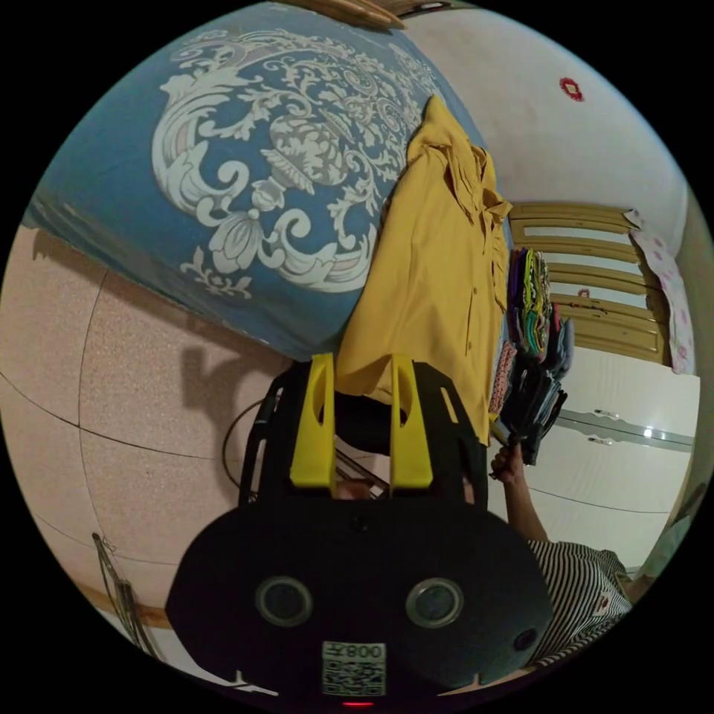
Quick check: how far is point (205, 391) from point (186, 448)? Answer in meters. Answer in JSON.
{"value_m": 0.240}

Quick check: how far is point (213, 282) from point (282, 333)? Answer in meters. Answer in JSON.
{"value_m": 0.118}

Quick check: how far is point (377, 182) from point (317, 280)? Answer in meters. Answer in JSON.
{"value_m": 0.144}

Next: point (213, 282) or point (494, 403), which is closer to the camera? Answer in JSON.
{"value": "point (213, 282)"}

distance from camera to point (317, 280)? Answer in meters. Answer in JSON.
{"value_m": 0.156}

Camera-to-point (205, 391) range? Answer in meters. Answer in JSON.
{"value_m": 0.612}

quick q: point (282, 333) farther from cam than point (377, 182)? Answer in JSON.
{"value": true}

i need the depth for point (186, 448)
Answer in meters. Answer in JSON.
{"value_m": 0.566}

